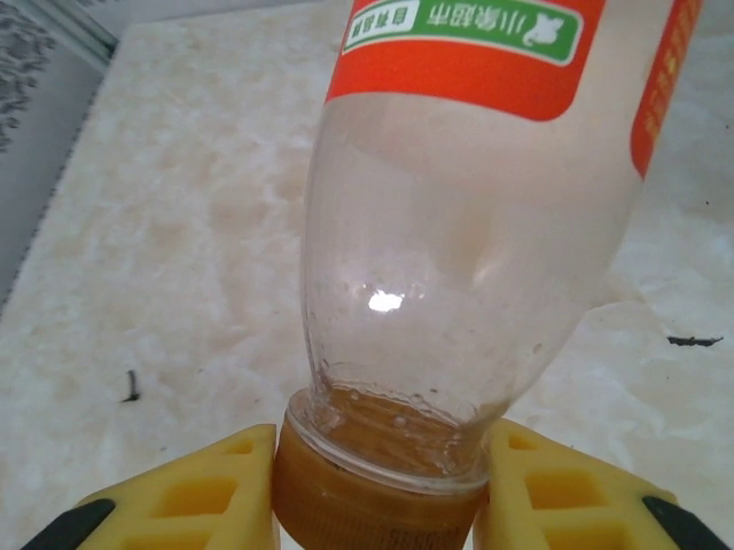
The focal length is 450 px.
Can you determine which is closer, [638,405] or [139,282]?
[638,405]

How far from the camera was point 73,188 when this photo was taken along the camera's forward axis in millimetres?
533

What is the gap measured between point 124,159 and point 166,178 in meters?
0.082

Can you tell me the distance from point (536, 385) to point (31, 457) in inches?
18.53

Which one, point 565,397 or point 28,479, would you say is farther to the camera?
point 28,479

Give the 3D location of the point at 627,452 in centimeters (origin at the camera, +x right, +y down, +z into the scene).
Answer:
(14.4, 9.5, 24.7)

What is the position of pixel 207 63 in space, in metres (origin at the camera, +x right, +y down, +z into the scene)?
(-0.177, -0.240, 0.496)

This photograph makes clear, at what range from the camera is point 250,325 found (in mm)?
373

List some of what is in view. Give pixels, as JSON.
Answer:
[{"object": "orange-labelled bottle", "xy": [470, 229]}]

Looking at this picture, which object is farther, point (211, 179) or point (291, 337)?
point (211, 179)

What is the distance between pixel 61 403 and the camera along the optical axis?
438mm

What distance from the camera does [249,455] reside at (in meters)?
0.077

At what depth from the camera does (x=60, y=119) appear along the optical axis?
606 millimetres

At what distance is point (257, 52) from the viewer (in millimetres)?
467

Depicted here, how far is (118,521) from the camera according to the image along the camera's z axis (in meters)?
0.059

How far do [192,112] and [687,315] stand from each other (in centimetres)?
48.0

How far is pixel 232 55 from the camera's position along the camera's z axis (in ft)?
1.581

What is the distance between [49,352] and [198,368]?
0.679ft
